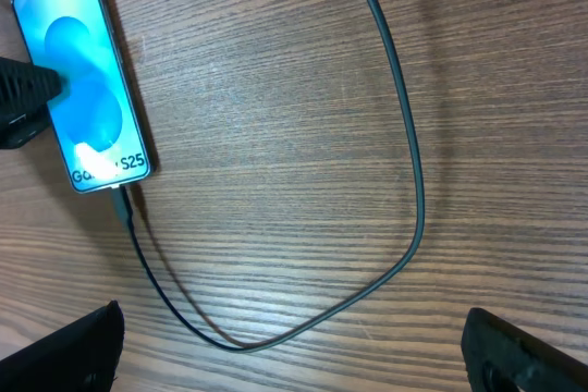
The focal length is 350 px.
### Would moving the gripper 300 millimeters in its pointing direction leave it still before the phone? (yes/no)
No

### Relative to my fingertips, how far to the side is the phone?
From here, 157 millimeters left.

